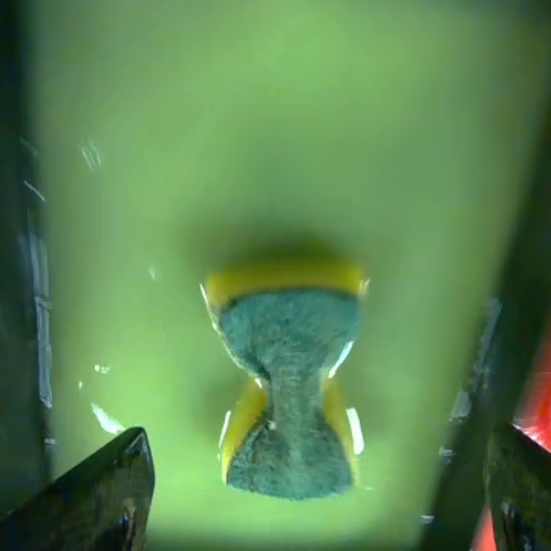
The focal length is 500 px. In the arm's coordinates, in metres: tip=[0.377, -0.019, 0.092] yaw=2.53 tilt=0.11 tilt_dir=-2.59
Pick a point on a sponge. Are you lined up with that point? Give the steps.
Sponge: pixel (285, 305)
Where the gripper would land: (311, 310)
Error right in the image ≈ -0.008 m
Error up in the image ≈ 0.002 m
Image right, in the arm's axes = (cos(yaw), sin(yaw)) = (cos(2.53), sin(2.53)) = (-0.819, 0.574)
Image up, in the arm's axes = (-sin(yaw), cos(yaw)) = (-0.574, -0.819)
Move = error right · image right + error up · image up = -0.008 · (-0.819, 0.574) + 0.002 · (-0.574, -0.819) = (0.005, -0.006) m
New position = tip + move = (0.377, -0.019) + (0.005, -0.006) = (0.382, -0.025) m
Distance to move = √(0.005² + (-0.006)²) = 0.008 m
Lined up (within 0.02 m)? 0.008 < 0.02, so yes
